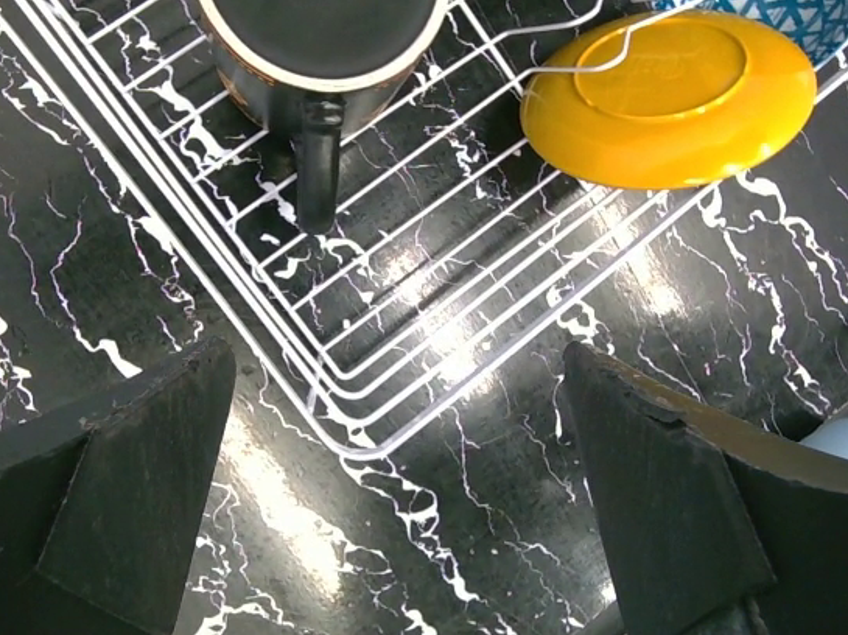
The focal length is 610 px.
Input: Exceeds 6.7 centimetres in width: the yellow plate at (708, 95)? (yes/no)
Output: yes
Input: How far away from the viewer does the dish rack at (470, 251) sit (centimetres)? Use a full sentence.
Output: The picture puts the dish rack at (470, 251) at a depth of 38.6 centimetres.
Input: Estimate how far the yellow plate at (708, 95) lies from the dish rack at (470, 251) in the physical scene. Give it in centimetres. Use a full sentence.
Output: The vector from the dish rack at (470, 251) to the yellow plate at (708, 95) has a length of 15.9 centimetres.
